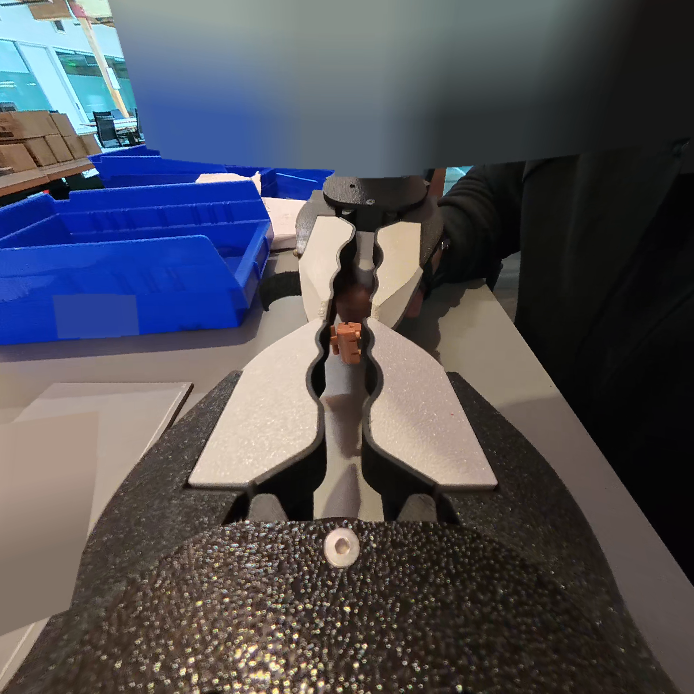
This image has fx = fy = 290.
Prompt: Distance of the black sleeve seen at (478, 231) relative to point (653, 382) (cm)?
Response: 22.8 centimetres

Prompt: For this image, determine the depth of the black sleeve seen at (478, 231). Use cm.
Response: 33.0 centimetres

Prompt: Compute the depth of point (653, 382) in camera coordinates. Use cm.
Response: 15.9 centimetres

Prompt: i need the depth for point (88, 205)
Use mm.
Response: 400 millimetres

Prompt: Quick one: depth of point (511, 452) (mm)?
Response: 70 millimetres

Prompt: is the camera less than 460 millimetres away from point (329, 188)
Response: Yes

